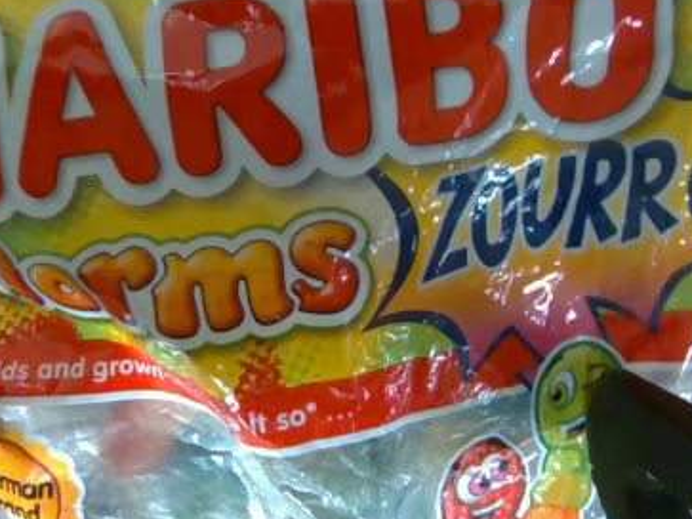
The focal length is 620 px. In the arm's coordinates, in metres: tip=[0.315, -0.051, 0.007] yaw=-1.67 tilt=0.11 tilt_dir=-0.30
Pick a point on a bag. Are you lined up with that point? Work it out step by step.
Bag: at (279, 117)
Going straight down, the gripper lands at: (278, 421)
Error right in the picture ≈ 0.000 m
Error up in the picture ≈ 0.046 m
Picture right, in the arm's axes = (cos(yaw), sin(yaw)) = (cos(-1.67), sin(-1.67)) = (-0.099, -0.995)
Picture up, in the arm's axes = (-sin(yaw), cos(yaw)) = (0.995, -0.099)
Move = error right × picture right + error up × picture up = 0.000 × (-0.099, -0.995) + 0.046 × (0.995, -0.099) = (0.046, -0.005) m
New position = tip + move = (0.315, -0.051) + (0.046, -0.005) = (0.361, -0.056) m
Length of the move = √(0.046² + (-0.005)²) = 0.046 m
Lined up (within 0.02 m)? 0.046 ≥ 0.02, so no
